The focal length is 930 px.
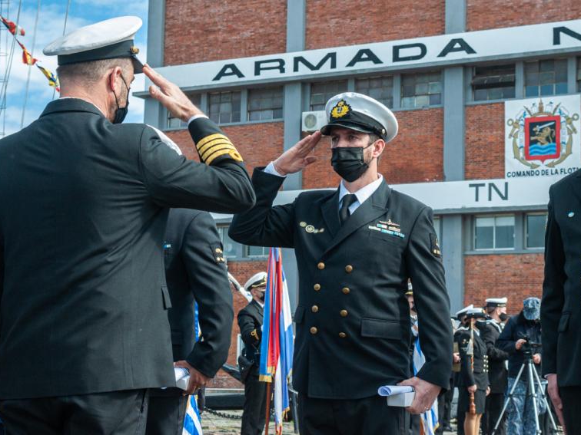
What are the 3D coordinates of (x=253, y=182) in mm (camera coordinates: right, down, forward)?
(-197, -187, 5017)

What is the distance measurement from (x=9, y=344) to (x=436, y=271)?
2237mm

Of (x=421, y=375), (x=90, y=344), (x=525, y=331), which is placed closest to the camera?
(x=90, y=344)

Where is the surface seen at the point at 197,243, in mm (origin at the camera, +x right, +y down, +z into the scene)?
(-512, 144, 5140)

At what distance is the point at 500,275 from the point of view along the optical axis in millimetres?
26697

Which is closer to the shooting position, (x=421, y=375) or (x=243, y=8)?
(x=421, y=375)

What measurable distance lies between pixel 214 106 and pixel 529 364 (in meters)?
20.1

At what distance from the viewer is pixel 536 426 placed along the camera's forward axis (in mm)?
13595

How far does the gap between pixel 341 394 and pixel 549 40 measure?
943 inches

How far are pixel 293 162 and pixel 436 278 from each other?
0.96 m

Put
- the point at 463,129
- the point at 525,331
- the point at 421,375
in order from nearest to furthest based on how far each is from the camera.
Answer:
the point at 421,375 < the point at 525,331 < the point at 463,129

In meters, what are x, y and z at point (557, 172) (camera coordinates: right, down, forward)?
(7.61, -1.29, 26.44)

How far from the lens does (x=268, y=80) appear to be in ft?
99.6

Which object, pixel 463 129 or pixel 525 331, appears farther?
pixel 463 129

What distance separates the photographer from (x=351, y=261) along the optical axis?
4643mm

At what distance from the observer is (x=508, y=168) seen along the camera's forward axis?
2704cm

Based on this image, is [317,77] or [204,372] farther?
[317,77]

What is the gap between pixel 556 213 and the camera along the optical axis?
4.50m

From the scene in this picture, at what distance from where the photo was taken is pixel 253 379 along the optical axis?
13.2 metres

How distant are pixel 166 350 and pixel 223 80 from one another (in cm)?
2822

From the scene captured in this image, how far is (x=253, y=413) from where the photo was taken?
13.0 m

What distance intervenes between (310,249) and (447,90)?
23809 mm

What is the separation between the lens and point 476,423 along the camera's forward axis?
14139mm
